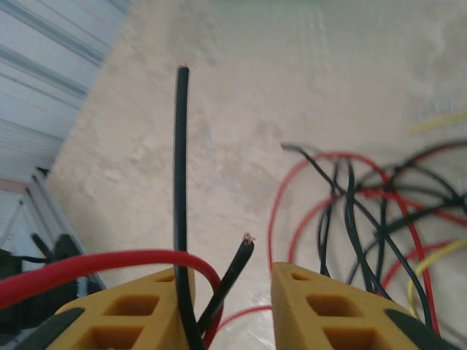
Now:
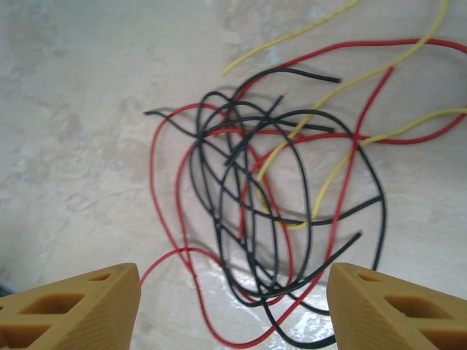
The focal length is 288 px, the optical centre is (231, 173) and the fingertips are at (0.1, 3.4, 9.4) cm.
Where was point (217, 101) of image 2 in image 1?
[381, 157]
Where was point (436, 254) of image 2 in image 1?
out of view
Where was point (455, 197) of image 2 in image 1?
out of view
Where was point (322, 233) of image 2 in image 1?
out of view
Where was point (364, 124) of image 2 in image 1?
out of view
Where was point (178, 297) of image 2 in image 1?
out of view
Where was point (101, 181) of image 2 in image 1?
[211, 197]
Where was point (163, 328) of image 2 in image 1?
out of view
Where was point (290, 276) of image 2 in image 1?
out of view
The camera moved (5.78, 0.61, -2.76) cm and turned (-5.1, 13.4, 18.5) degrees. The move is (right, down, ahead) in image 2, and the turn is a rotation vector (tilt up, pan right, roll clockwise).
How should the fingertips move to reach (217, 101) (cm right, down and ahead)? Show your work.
In image 1: (381, 157)
Lens distortion: small
Corrected for the turn = (381, 157) rotated by (5.1, -13.4, -18.5) degrees = (290, 100)
Shift in x = 290 − 217 = 73 px
Pixels from centre = 290 − 231 = 59 px
Depth = (focal length × move right − pixels from centre × move ahead) ÷ shift = (288 × 5.78 − 59 × (-2.76)) ÷ 73 = (1664.64 − (-162.84)) ÷ 73 = 1827.48 ÷ 73 = 25.0 cm
Right of the camera = (x − centre x) × depth ÷ focal length = (217 − 231) × 25.0 ÷ 288 = -1.2 cm
Down from the camera = (y − centre y) × depth ÷ focal length = (101 − 173) × 25.0 ÷ 288 = -6.2 cm
From the fingertips = (right, down, depth) − fingertips = (-1.2, -6.2, 25.0) − (0.1, 3.4, 9.4) = (-1.3, -9.6, 15.6) cm
Between the fingers? no
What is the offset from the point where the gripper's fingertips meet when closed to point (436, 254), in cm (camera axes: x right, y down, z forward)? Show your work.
In image 1: out of view, so can't triangulate
Depth ≈ 18.3 cm
Right of the camera ≈ 13.2 cm
Down from the camera ≈ 5.2 cm
From the fingertips = (right, down, depth) − fingertips = (13.2, 5.2, 18.3) − (0.1, 3.4, 9.4) = (13.1, 1.8, 8.9) cm
Between the fingers? no
